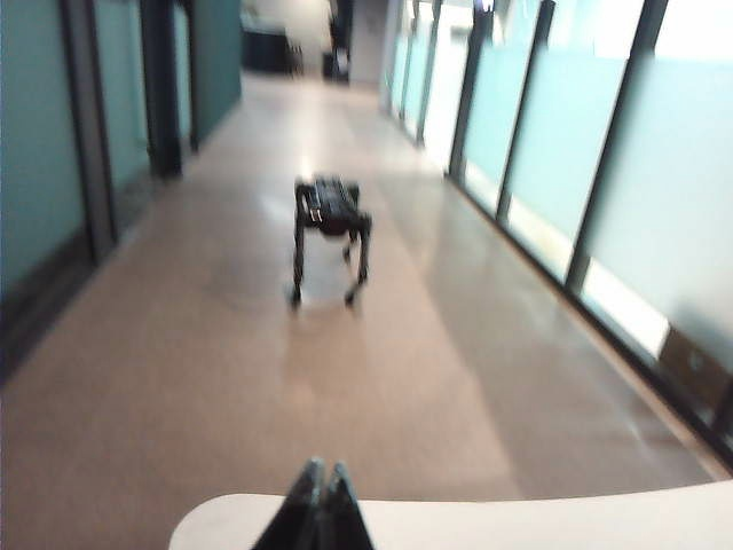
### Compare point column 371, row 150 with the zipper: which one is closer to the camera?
not visible

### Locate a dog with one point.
column 332, row 204

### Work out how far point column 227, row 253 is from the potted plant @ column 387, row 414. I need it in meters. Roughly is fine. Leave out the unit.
no potted plant in view

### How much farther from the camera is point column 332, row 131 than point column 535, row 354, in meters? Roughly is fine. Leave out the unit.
4.0

